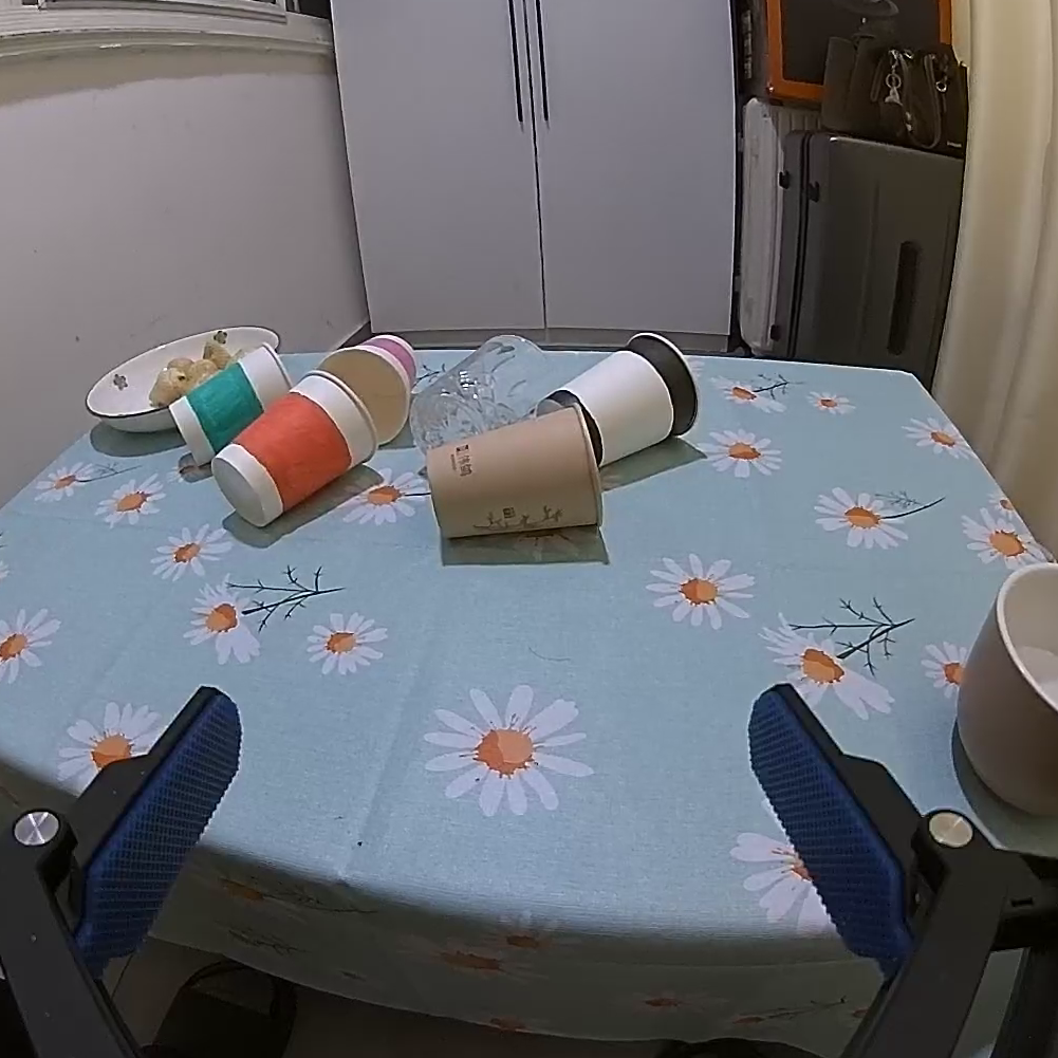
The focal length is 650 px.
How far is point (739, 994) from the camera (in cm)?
21.2
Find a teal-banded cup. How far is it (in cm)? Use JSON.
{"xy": [230, 400], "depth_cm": 45.2}
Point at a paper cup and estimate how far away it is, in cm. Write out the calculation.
Location: (524, 477)
Opposite edges: (428, 483), (596, 466)
Span in pixels = √((596 - 428)² + (483 - 466)²) = 169 px
Actual span ≈ 8.9 cm
Depth = focal length × actual span / span in pixels = 650 × 8.9 / 169 = 34.2 cm
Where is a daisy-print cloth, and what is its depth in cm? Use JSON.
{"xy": [495, 805], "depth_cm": 23.4}
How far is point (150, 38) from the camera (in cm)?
76.8
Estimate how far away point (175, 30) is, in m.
0.81
